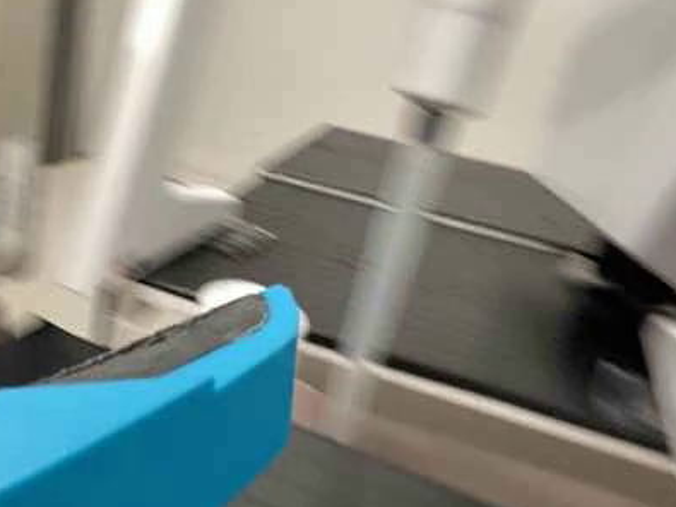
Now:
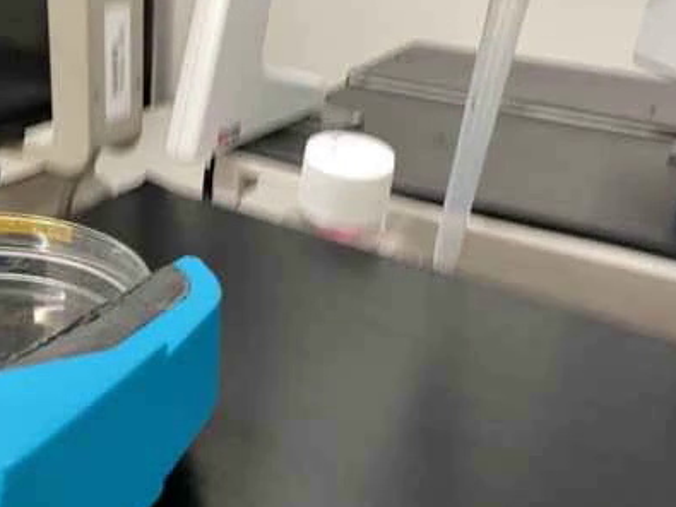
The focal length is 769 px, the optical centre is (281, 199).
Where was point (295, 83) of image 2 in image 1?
[204, 200]
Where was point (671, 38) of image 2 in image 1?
[564, 162]
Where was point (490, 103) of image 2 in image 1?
[397, 264]
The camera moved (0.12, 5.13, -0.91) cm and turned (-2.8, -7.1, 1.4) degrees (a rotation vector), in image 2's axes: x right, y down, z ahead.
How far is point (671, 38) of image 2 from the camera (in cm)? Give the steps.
Match in image 1: (564, 162)
Lens distortion: small
With the camera's turn undone = (564, 162) rotated by (2.8, 7.1, -1.4) degrees = (678, 112)
Disparity in y = 112 - 38 = 74 px
Pixels from centre = 112 - 199 = -87 px
Depth = (focal length * move down - pixels from centre * move ahead) / disparity = (769 * 5.13 - (-87) * (-0.91)) / 74 = (3944.97 - 79.17) / 74 = 3865.8 / 74 = 52.2 cm
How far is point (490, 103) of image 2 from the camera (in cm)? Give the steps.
Match in image 1: (397, 264)
Lens distortion: small
With the camera's turn undone = (397, 264) rotated by (2.8, 7.1, -1.4) degrees = (498, 223)
Disparity in y = 223 - 103 = 120 px
Pixels from centre = 223 - 199 = 24 px
Depth = (focal length * move down - pixels from centre * move ahead) / disparity = (769 * 5.13 - 24 * (-0.91)) / 120 = (3944.97 - (-21.84)) / 120 = 3966.81 / 120 = 33.1 cm
